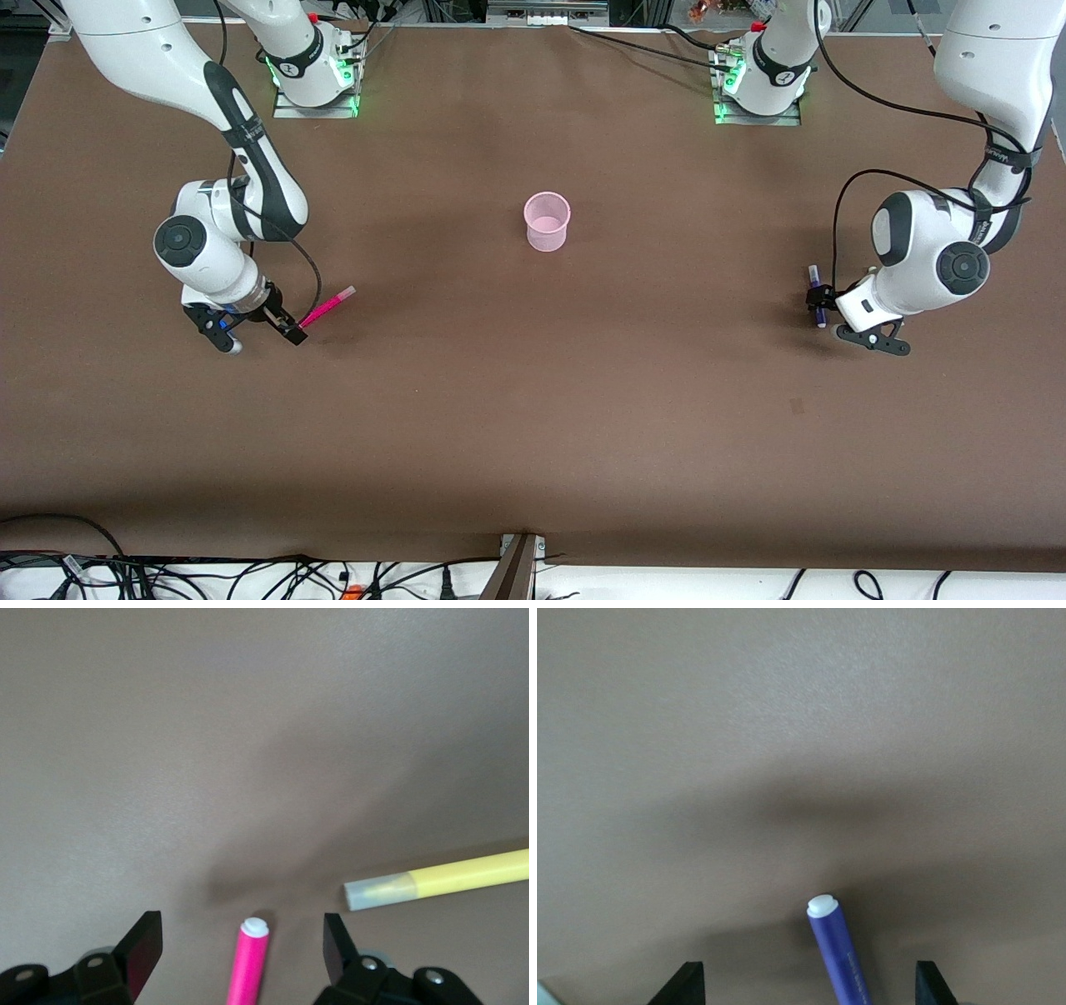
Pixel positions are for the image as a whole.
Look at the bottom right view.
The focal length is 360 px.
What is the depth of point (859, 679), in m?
0.151
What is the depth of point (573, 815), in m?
0.163
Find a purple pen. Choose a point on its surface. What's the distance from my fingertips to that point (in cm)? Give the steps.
Where the fingertips would meet: at (810, 969), depth ≈ 16.4 cm
Purple pen: at (847, 979), depth ≈ 17.1 cm
Forward = object depth − fingertip depth = 17.1 − 16.4 = 0.7 cm
Right of the fingertips ≈ 1.8 cm
Down from the fingertips ≈ 0.7 cm
Total distance = √(forward² + right² + down²) = √(0.7² + 1.8² + 0.7²) = 2.1 cm
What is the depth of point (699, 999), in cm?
14.5
